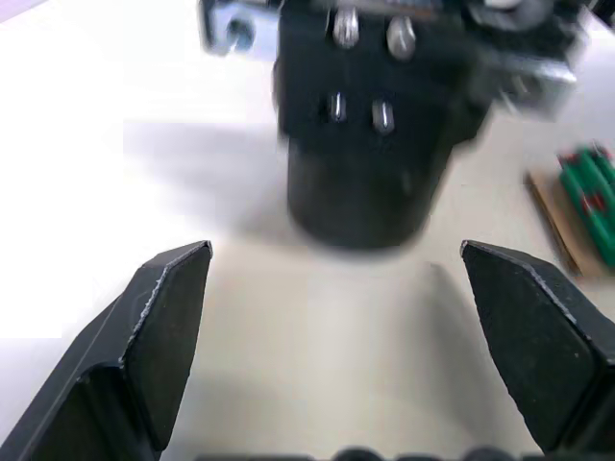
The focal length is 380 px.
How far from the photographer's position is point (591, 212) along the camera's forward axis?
11.9cm

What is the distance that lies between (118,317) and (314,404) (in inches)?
1.80

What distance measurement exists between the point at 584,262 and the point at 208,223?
0.373 feet

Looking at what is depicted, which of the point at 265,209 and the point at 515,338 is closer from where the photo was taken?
the point at 515,338

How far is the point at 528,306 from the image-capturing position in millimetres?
72

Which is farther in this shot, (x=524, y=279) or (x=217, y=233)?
(x=217, y=233)

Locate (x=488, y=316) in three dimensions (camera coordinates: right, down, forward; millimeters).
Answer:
(41, 20, 86)

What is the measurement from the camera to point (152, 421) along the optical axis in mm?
63

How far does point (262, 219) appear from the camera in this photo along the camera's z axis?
12.1 cm

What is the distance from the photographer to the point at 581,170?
0.13 m

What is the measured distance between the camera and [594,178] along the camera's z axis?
12.5 centimetres

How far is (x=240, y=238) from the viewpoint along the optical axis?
0.379 feet

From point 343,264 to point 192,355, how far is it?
0.05 meters

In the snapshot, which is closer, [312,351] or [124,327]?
[124,327]

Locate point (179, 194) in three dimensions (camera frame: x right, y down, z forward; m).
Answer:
(-0.043, -0.011, 0.127)

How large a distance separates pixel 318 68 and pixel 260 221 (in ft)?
0.20

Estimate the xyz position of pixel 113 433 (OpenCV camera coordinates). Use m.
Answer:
(-0.030, 0.032, 0.059)

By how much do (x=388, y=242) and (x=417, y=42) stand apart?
2.41 inches

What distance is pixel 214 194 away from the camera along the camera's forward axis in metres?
0.13

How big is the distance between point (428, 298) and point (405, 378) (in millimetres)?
26

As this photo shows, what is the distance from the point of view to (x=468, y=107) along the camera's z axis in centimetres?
7.1
